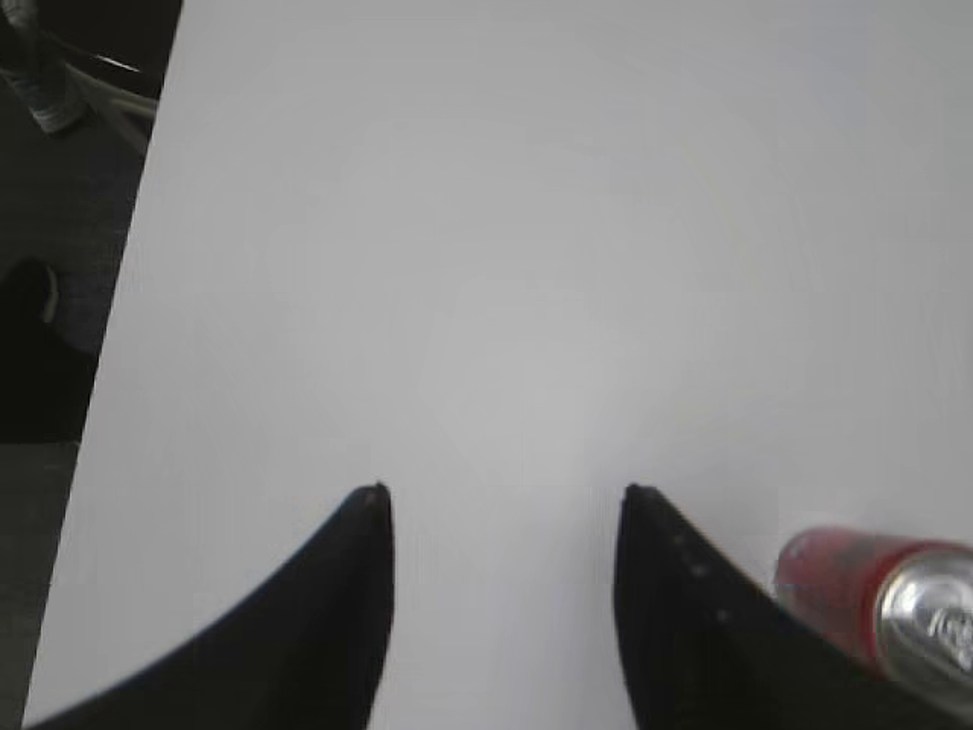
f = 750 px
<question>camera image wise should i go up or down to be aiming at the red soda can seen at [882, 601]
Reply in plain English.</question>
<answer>In the wrist camera frame, the gripper points at the red soda can seen at [882, 601] by going down.</answer>
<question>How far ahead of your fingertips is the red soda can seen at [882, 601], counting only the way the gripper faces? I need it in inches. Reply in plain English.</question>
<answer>The along-axis distance from the fingertips to the red soda can seen at [882, 601] works out to 3.9 inches.</answer>
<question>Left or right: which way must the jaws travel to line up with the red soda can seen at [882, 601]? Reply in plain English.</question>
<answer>To center on the red soda can seen at [882, 601], the arm must translate right.</answer>
